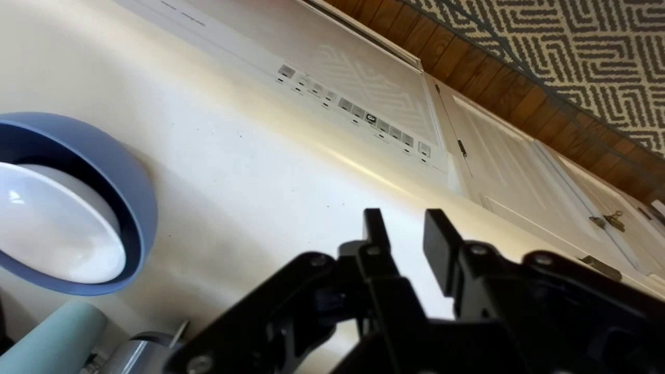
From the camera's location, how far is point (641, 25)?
103.6 centimetres

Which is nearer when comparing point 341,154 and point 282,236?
point 341,154

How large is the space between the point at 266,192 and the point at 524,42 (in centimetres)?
105.1

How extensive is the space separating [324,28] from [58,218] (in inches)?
24.50

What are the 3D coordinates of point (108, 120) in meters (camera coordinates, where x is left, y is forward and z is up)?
(0.190, 0.321, 0.058)

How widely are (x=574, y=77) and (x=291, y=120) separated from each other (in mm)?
1126

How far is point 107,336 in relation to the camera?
0.494 meters

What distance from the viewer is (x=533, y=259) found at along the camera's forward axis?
12.0 centimetres

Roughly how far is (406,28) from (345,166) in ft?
3.024

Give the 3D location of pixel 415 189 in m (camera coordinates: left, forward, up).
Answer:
(-0.072, 0.343, 0.000)

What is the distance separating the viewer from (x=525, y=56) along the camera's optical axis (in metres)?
1.112

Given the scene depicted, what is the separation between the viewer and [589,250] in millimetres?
605

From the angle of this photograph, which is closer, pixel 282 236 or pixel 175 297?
pixel 282 236

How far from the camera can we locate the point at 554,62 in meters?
1.110

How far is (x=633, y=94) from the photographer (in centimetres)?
112.6

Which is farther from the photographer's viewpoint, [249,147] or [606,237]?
[606,237]

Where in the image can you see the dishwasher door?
(358, 57)

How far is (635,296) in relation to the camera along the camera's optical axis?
10.2 centimetres
